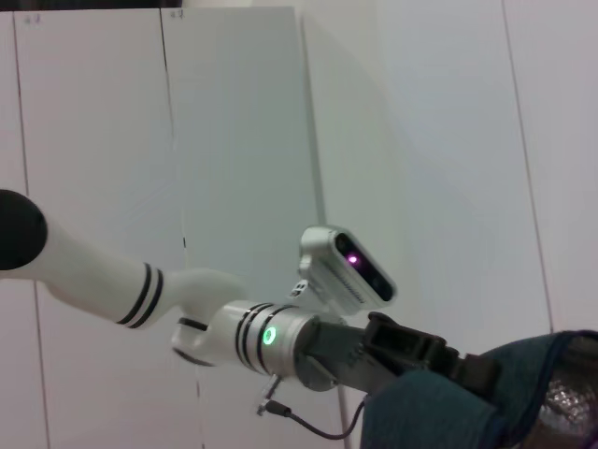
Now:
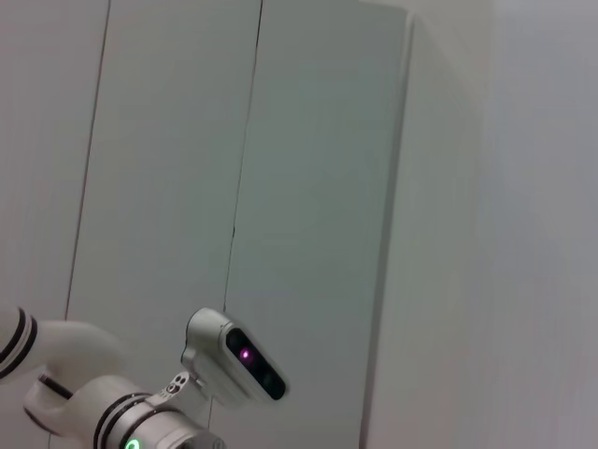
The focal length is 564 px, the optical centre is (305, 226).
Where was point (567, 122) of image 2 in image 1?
[451, 64]
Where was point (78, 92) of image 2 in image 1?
[8, 131]
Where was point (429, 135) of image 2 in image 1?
[342, 104]
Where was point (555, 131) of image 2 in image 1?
[444, 74]
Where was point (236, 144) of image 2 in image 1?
[171, 149]
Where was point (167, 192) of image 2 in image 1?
[115, 206]
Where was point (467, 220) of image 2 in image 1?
[391, 164]
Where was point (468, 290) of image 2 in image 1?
[405, 219]
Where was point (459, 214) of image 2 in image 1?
[383, 161]
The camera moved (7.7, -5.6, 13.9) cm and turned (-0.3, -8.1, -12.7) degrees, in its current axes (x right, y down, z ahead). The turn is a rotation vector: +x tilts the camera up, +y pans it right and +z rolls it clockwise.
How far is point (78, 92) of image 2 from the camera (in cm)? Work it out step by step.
In image 1: (8, 131)
Lens distortion: small
Without the rotation = (8, 131) rotated by (0.3, 8.1, 12.7) degrees = (129, 83)
Shift in x = 129 - 78 = 51 px
Pixels from centre = 129 - 305 = -176 px
Depth = (focal length * move right - pixels from centre * move ahead) / shift = (564 * 7.7 - (-176) * 13.9) / 51 = (4342.8 - (-2446.4)) / 51 = 6789.2 / 51 = 133.1 cm
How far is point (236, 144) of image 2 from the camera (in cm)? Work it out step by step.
In image 1: (171, 149)
Lens distortion: small
Without the rotation = (171, 149) rotated by (0.3, 8.1, 12.7) degrees = (272, 129)
Shift in x = 272 - 236 = 36 px
Pixels from centre = 272 - 305 = -33 px
Depth = (focal length * move right - pixels from centre * move ahead) / shift = (564 * 7.7 - (-33) * 13.9) / 36 = (4342.8 - (-458.7)) / 36 = 4801.5 / 36 = 133.4 cm
